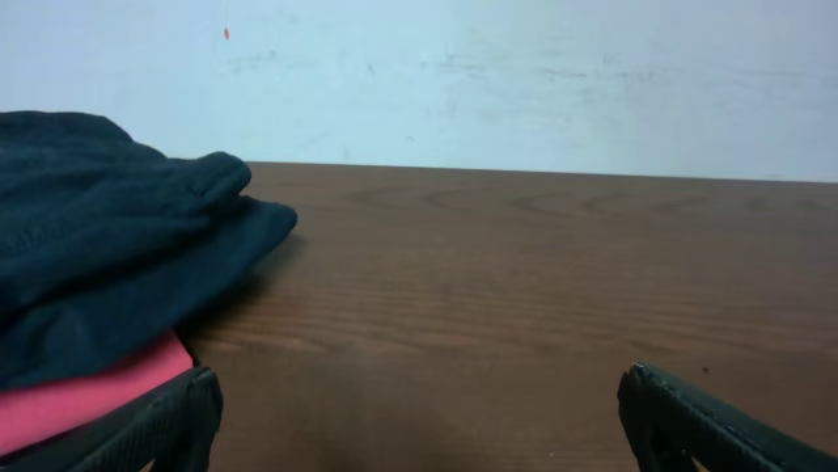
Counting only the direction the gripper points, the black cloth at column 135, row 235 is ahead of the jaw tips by 16 cm.
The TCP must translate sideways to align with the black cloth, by 18 cm to the left.
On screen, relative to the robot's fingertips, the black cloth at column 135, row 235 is higher.
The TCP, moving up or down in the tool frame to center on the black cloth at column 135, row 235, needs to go 4 cm down.
